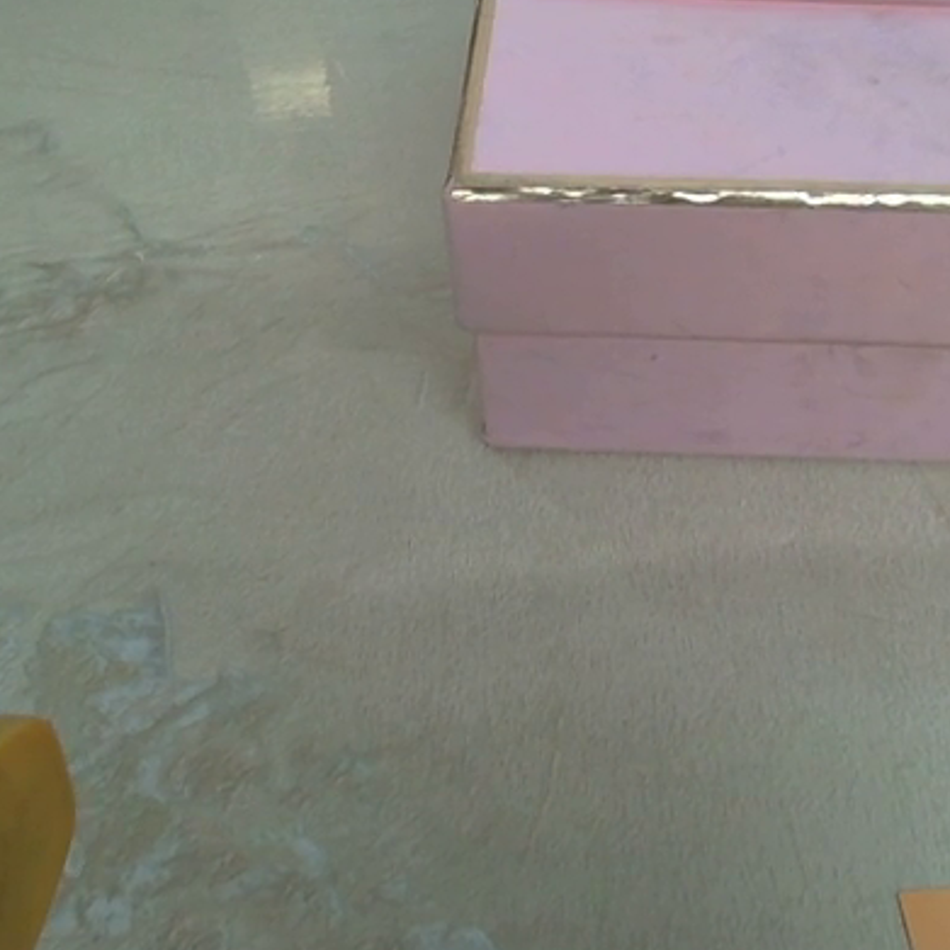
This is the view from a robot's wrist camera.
Must the end effector translate rightward to align with the gift box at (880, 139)?
A: Yes B: No
A
How far must you still advance to be level with the gift box?
A: 1.9 inches B: 3.2 inches C: 1.1 inches
B
